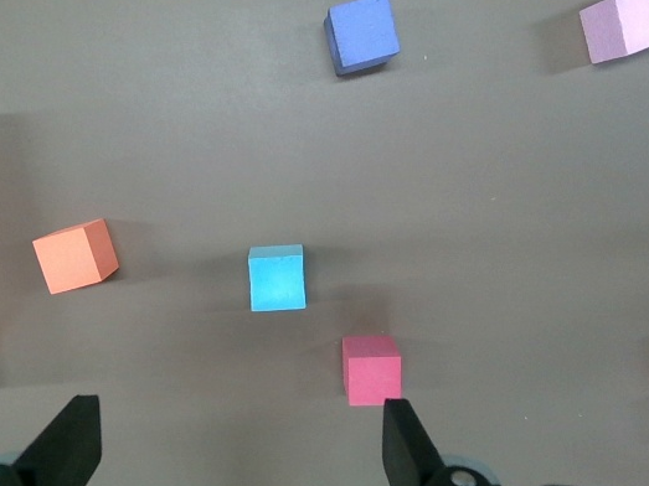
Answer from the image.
(1) The block at (76, 256) fixed: must the gripper move left to align with it? Answer yes or no.
Solution: Yes.
(2) Hey, is the pink cube at (371, 357) off to the left of your fingertips? Answer yes or no.
Solution: No.
(3) Starting at the block at (76, 256) in the picture, would you move down or up to reach the pink cube at (371, 357)?
Solution: Down.
